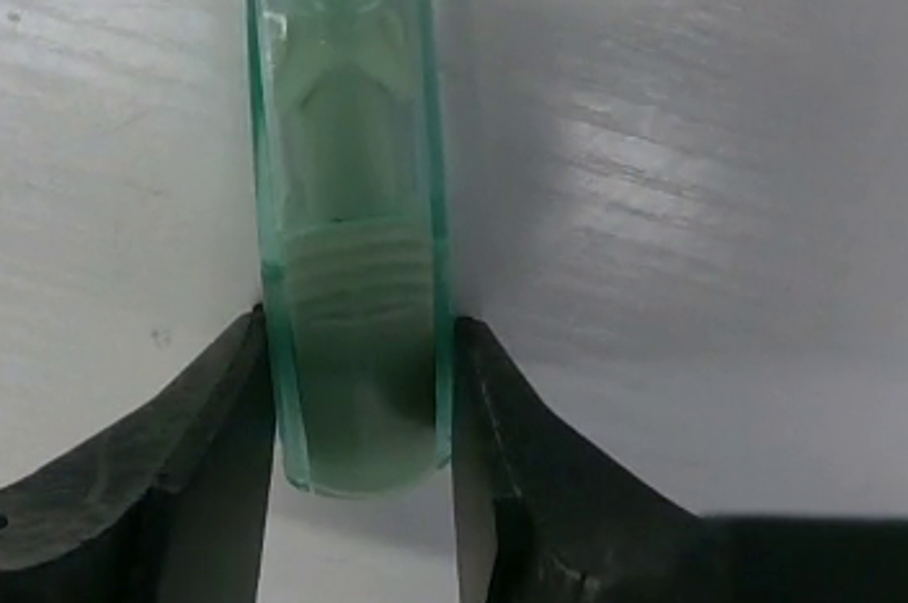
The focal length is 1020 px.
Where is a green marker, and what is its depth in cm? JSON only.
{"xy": [341, 50], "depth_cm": 11.2}
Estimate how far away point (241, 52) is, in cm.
12.4
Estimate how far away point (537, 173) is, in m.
0.132
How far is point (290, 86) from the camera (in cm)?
11.5
